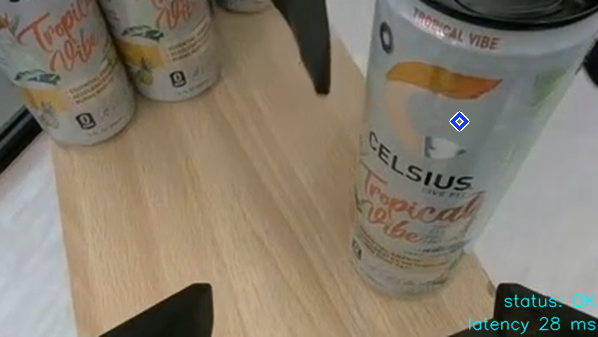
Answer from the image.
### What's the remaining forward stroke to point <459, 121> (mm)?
28 millimeters.

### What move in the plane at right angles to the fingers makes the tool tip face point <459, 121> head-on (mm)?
Right by 29 millimeters and up by 36 millimeters.

